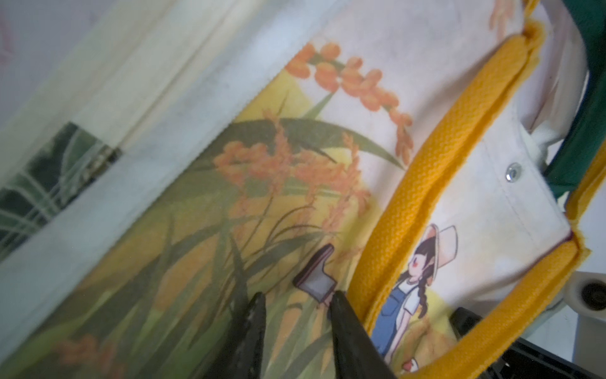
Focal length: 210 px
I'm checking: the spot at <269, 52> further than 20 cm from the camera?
No.

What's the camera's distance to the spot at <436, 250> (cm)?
13.2

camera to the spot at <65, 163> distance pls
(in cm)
6.5

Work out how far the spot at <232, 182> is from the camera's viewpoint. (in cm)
8.3

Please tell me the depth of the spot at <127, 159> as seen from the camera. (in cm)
7.0

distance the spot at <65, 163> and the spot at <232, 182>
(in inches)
1.9

